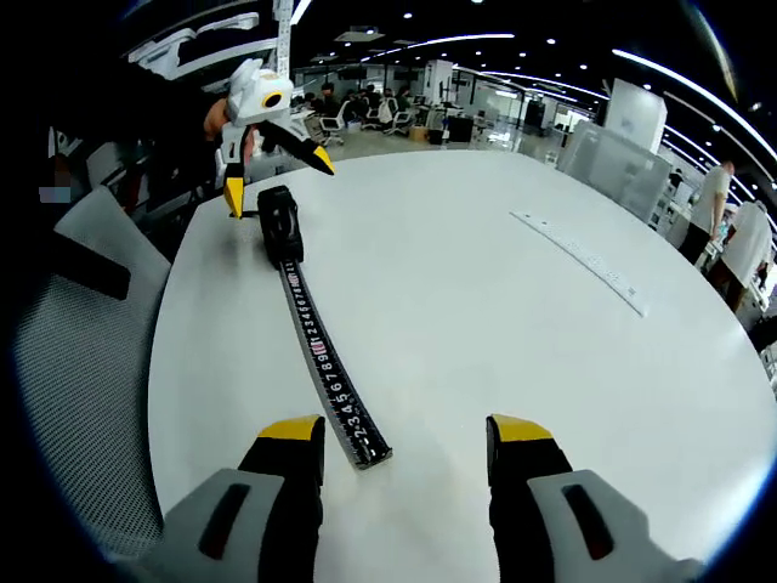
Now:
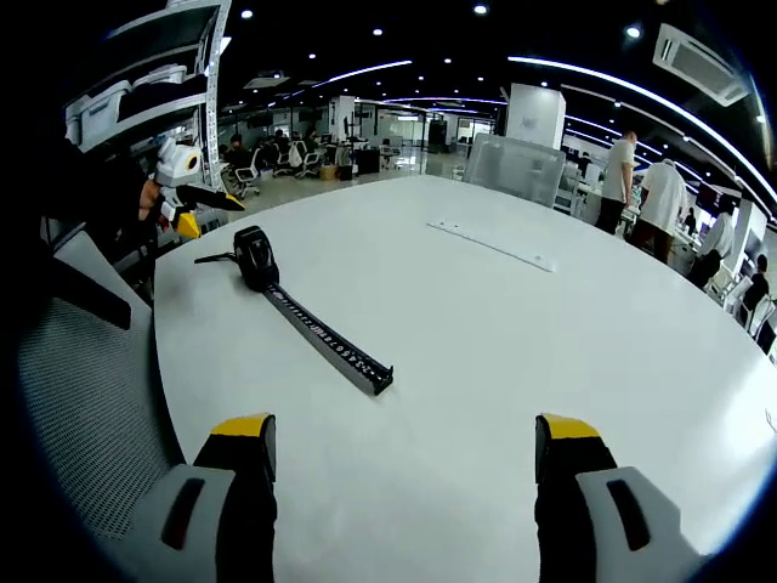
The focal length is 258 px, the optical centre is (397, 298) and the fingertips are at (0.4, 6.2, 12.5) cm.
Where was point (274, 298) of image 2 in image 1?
[288, 281]
